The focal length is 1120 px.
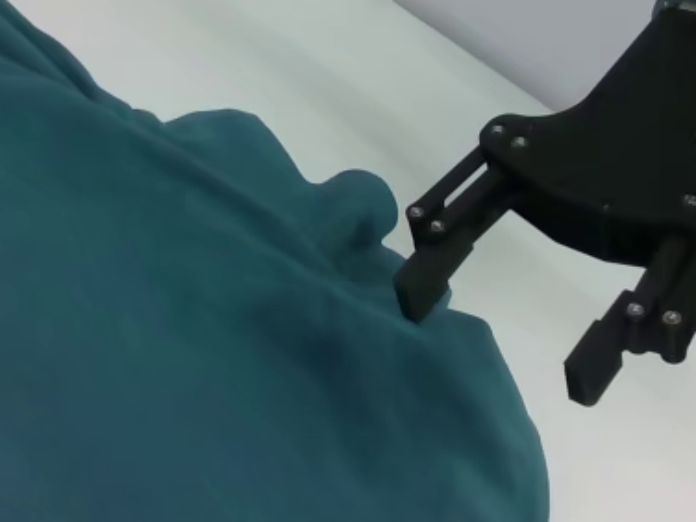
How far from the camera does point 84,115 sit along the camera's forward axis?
484 mm

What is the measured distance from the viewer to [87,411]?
36.7 centimetres

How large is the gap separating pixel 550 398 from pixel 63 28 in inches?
11.63

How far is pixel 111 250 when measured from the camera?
0.431m

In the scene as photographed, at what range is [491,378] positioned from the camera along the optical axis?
1.551 ft

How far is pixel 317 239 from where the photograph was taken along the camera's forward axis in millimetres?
496

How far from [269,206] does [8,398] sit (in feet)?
0.550

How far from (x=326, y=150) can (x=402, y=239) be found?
7.0cm

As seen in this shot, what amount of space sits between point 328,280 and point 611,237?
0.458 feet

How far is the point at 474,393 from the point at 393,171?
19.2 cm

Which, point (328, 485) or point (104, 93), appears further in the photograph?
point (104, 93)

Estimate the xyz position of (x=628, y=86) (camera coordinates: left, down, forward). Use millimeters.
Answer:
(-98, -62, 400)

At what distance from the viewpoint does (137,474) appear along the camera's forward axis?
357 mm

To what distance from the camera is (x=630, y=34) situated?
2.596 ft

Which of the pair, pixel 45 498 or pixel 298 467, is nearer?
pixel 45 498

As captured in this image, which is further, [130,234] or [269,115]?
[269,115]

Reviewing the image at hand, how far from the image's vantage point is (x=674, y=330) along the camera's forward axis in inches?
13.08

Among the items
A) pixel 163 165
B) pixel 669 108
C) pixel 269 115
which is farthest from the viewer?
pixel 269 115

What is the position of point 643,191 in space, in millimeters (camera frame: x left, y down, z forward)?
(-93, -22, 363)

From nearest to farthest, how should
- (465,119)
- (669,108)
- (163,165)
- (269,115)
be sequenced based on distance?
(669,108)
(163,165)
(269,115)
(465,119)

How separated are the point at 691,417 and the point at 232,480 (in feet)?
0.950

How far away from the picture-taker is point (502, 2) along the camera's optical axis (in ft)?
2.678

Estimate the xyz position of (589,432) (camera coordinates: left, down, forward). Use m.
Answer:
(-0.107, 0.076, 0.518)
